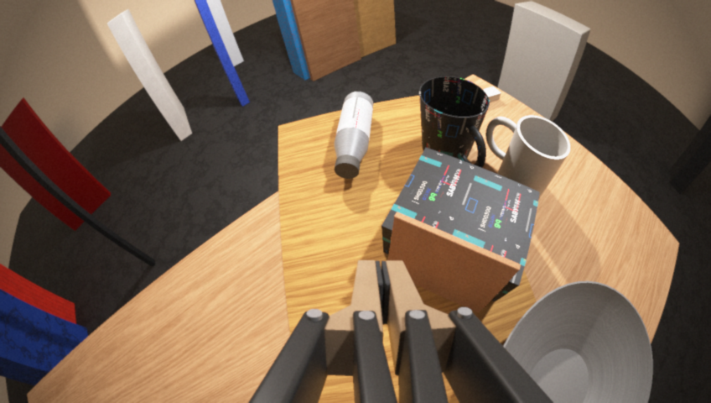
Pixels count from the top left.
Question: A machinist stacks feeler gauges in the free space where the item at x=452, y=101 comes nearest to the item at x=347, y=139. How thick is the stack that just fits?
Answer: Roughly 6.8 centimetres

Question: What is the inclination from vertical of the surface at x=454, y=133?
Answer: Roughly 5°

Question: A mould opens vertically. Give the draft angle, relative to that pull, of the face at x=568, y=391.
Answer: Roughly 90°

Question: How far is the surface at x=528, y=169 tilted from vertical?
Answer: Roughly 0°

